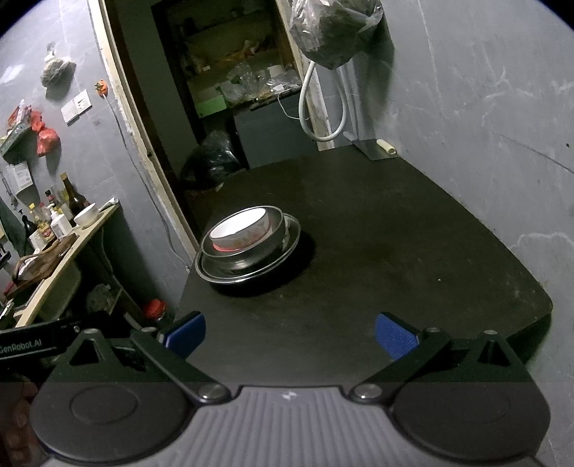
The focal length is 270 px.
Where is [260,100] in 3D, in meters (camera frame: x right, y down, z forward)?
(-0.175, -0.875, 1.385)

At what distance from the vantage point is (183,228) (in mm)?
1186

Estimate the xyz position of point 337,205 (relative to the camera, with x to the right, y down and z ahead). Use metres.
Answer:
(0.088, -0.082, 0.488)

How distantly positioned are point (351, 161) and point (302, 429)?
2.227 feet

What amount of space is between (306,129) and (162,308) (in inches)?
43.62

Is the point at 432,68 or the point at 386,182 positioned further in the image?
the point at 386,182

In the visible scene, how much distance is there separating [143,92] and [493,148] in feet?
6.66

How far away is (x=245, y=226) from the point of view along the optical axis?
34.2 cm

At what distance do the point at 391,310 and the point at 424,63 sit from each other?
0.42m

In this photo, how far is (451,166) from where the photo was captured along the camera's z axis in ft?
1.30

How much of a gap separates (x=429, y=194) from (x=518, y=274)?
0.24 m

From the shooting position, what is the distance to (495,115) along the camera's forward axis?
0.23m

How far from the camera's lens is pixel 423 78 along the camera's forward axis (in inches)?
14.52

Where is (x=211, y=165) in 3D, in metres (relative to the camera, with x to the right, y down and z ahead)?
(-0.593, -0.627, 1.871)

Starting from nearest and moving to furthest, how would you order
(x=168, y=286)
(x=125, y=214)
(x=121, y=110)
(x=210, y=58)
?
1. (x=121, y=110)
2. (x=125, y=214)
3. (x=168, y=286)
4. (x=210, y=58)

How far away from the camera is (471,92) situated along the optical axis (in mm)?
264

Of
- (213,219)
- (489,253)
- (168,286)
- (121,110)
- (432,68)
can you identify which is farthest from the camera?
(168,286)

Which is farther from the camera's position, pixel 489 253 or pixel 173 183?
pixel 173 183

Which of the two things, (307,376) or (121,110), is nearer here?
(307,376)

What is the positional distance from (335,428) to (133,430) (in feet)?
0.13

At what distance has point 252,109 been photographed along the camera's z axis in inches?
48.95

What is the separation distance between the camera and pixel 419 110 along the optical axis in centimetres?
43.5

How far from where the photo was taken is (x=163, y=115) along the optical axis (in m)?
1.67
